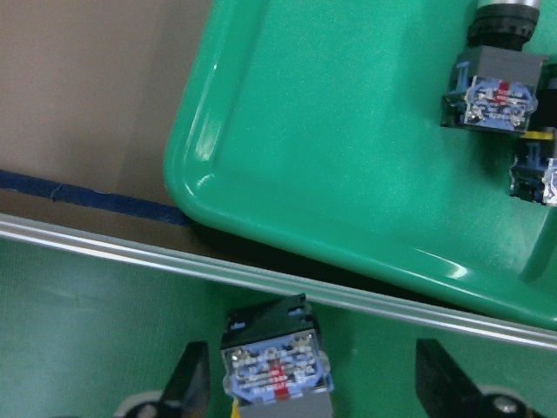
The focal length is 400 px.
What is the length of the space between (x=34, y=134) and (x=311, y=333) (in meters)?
0.176

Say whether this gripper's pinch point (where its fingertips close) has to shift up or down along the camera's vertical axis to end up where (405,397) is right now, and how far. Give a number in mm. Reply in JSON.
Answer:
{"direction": "down", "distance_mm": 24}

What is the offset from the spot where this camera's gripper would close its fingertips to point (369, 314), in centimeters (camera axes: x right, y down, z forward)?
(2.5, -1.4, 0.9)

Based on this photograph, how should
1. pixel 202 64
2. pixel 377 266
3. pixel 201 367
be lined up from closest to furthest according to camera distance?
pixel 201 367 < pixel 202 64 < pixel 377 266

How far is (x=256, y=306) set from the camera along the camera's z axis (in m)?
0.168

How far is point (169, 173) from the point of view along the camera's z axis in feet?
0.635

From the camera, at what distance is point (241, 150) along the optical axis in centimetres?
21.9

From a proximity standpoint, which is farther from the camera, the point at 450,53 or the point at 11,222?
the point at 450,53

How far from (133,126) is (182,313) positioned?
108mm

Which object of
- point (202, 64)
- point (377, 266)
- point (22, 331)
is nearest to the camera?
point (22, 331)

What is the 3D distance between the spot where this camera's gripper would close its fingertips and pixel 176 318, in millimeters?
55

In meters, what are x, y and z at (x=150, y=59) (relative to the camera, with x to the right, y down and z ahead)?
(-0.068, -0.078, 0.211)

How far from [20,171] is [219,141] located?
0.352ft

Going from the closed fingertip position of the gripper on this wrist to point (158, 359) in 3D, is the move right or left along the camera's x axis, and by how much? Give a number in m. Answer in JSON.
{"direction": "left", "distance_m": 0.061}

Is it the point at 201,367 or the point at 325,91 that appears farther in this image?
the point at 325,91

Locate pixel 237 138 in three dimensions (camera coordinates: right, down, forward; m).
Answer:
(-0.023, -0.038, 0.218)

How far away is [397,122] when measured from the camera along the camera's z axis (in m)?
0.224

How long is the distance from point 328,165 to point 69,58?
0.481 feet

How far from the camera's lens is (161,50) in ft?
0.690

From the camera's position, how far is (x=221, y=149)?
21.7 centimetres

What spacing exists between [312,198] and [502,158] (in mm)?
112

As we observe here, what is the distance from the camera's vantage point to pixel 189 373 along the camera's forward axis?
12.5cm

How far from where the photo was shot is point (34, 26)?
20.5cm

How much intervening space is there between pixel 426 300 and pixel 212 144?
144mm

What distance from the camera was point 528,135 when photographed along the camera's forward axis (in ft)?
0.705

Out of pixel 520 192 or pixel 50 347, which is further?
pixel 520 192

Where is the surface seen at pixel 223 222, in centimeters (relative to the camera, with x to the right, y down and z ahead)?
(-2.8, 0.7, 19.9)
